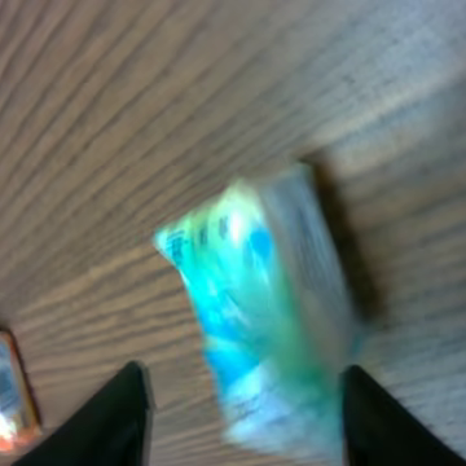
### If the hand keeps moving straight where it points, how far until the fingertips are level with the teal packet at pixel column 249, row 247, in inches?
Close to 0.7 inches.

